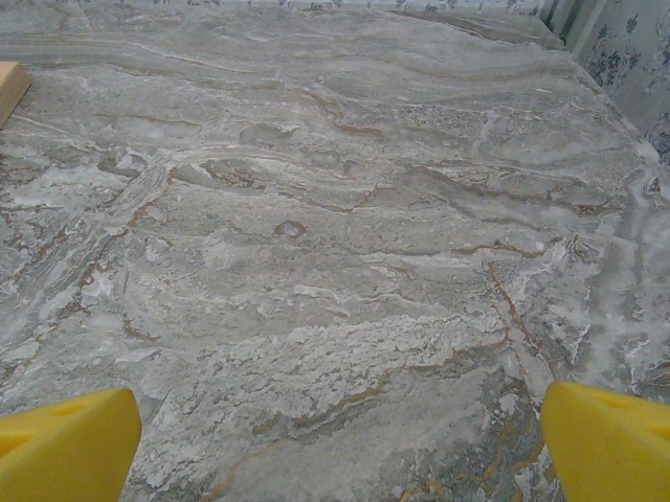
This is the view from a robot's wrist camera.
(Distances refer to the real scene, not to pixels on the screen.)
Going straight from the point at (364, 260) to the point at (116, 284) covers 0.110 m.
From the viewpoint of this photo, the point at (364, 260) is 0.191 m away.
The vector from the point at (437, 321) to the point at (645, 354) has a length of 0.087 m.
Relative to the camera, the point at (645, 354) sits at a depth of 0.168 m.
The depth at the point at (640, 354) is 0.168 m.
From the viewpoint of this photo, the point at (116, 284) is 0.176 m away.
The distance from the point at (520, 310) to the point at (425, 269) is 0.045 m.
